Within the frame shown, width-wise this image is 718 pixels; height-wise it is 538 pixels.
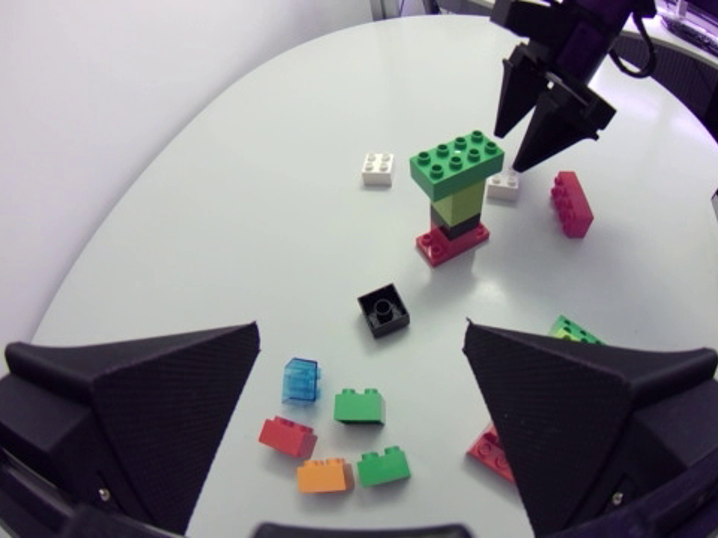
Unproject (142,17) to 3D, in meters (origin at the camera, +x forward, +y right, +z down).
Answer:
(0.369, -0.374, -0.420)

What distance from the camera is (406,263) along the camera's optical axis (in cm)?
30.3

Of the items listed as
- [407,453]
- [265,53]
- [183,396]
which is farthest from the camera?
[265,53]

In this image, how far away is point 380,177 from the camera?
1.148ft

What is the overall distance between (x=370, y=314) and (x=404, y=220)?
105 mm

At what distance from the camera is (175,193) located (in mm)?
425

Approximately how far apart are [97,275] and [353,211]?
1.202 feet

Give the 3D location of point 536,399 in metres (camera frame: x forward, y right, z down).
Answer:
(0.066, 0.040, 0.031)

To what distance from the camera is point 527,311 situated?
0.258 m

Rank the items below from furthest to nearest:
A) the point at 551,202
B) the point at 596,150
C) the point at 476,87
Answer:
the point at 476,87 > the point at 596,150 > the point at 551,202

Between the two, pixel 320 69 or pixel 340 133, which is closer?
pixel 340 133

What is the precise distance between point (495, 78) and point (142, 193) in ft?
1.941

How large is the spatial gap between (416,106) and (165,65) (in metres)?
0.457

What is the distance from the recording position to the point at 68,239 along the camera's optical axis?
0.392 m

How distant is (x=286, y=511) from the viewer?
0.678ft

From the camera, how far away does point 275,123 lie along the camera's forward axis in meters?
0.469

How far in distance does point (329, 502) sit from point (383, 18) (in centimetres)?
94.4

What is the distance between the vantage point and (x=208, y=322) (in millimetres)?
306

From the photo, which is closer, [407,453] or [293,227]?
[407,453]

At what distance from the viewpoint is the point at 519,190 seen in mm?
324

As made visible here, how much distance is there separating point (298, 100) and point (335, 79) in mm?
80

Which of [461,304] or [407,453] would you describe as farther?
[461,304]

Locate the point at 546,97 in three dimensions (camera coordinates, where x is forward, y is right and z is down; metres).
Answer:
(0.204, 0.143, -0.126)
